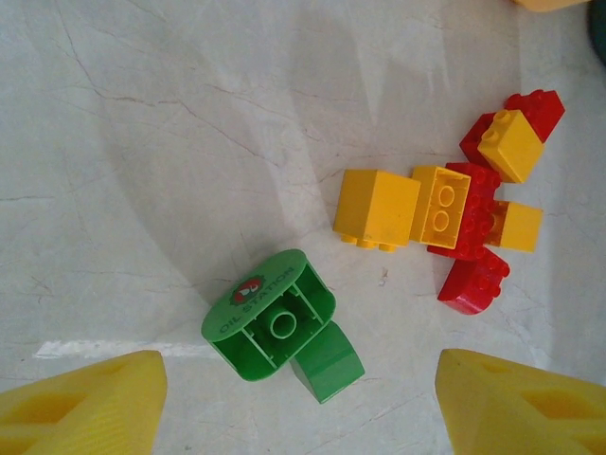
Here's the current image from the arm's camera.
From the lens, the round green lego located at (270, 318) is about 17 cm away.
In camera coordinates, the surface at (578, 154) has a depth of 32 cm.
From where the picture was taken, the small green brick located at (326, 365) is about 21 cm away.
